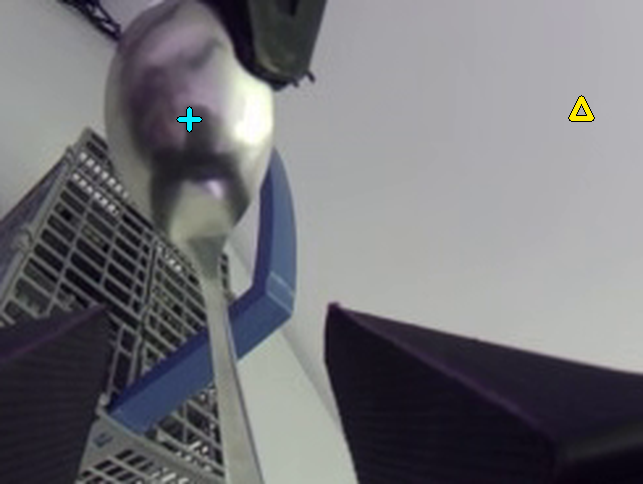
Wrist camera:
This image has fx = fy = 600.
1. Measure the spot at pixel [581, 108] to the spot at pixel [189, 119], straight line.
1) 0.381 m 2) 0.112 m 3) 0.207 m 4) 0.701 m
4
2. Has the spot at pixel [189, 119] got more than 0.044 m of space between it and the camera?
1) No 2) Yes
2
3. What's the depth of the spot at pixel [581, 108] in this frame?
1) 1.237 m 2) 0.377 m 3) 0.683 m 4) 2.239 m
3
